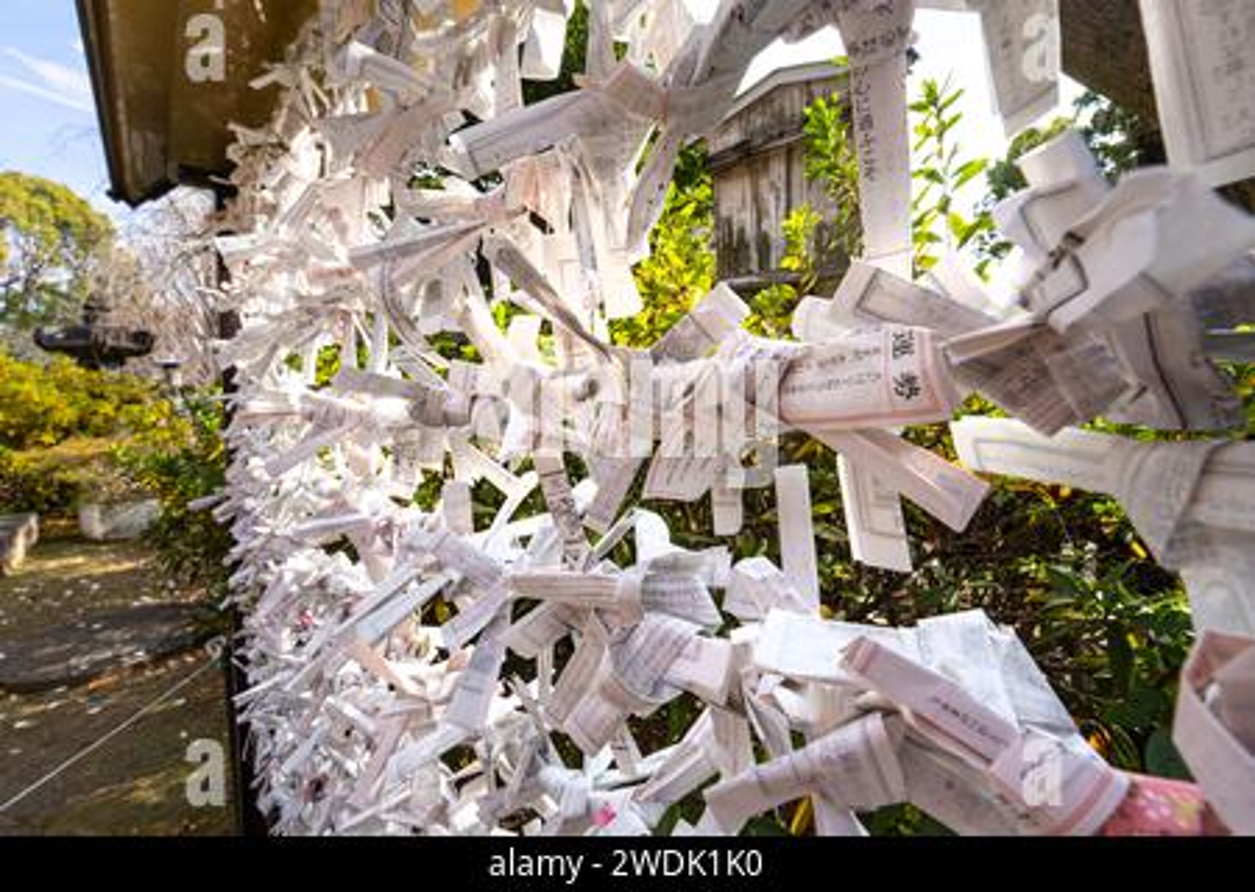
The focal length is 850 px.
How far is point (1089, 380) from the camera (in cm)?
33.4
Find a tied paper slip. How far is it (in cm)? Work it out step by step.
Position in the image: (868, 380)
Edges: (782, 391), (946, 374)
Apparent span = sqrt((946 - 782)**2 + (391 - 374)**2) = 165 px
True span ~ 7.2 cm
Depth = focal length * true span / apparent span = 850 * 7.2 / 165 = 37.1 cm
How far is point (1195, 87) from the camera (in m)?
0.33
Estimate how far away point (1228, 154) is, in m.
0.32
